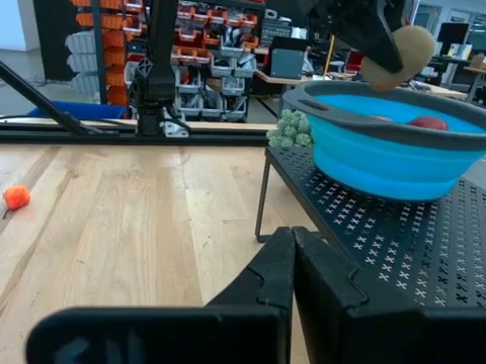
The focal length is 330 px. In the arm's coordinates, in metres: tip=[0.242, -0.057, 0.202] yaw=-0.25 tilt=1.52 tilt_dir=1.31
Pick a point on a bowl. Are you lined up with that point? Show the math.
Bowl: pixel (399, 161)
Going straight down, the gripper lands: below the image
Error right in the image ≈ 0.104 m
Error up in the image ≈ 0.150 m
Image right, in the arm's axes = (cos(yaw), sin(yaw)) = (cos(-0.25), sin(-0.25)) = (0.969, -0.247)
Image up, in the arm's axes = (-sin(yaw), cos(yaw)) = (0.247, 0.969)
Move = error right × image right + error up × image up = 0.104 × (0.969, -0.247) + 0.150 × (0.247, 0.969) = (0.138, 0.120) m
Target = tip + move = (0.242, -0.057) + (0.138, 0.120) = (0.380, 0.063) m
Distance to move = √(0.138² + 0.120²) = 0.183 m
Lined up (within 0.02 m)? 0.183 ≥ 0.02, so no
